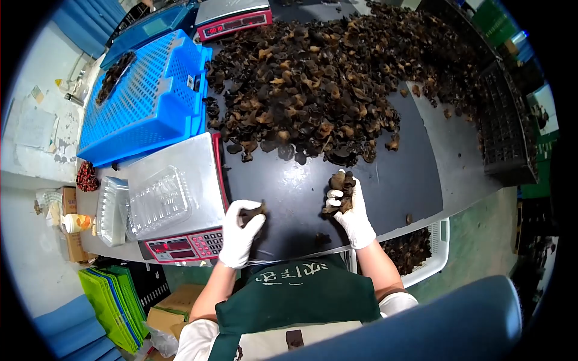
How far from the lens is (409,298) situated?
23.9 centimetres

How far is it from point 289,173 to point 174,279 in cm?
146.7

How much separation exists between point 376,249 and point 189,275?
1.438m

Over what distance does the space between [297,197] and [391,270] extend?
296 millimetres

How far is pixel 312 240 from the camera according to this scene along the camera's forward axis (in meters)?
0.468

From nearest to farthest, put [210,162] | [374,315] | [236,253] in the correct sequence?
1. [374,315]
2. [236,253]
3. [210,162]

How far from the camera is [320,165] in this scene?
48.2 cm

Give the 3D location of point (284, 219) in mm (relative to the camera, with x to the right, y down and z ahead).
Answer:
(6, 93, 471)

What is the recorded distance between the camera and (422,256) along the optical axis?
765mm

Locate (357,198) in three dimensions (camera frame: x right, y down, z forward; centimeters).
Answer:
(15.8, 3.2, 36.6)

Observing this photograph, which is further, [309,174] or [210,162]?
[309,174]

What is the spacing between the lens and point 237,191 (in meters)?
0.486

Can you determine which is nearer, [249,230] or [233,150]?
[249,230]

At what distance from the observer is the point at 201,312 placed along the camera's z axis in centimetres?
28.1

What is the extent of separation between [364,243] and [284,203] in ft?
0.735

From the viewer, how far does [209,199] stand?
38.2 cm

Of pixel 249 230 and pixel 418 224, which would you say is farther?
pixel 418 224

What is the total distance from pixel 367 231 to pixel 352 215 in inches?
1.94

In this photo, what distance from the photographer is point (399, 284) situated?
30.4cm

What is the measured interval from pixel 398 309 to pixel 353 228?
200 millimetres

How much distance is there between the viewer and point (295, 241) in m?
0.468

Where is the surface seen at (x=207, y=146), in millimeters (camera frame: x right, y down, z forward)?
(-168, -84, 389)

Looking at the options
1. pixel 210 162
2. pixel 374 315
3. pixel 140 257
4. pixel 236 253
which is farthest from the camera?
pixel 140 257
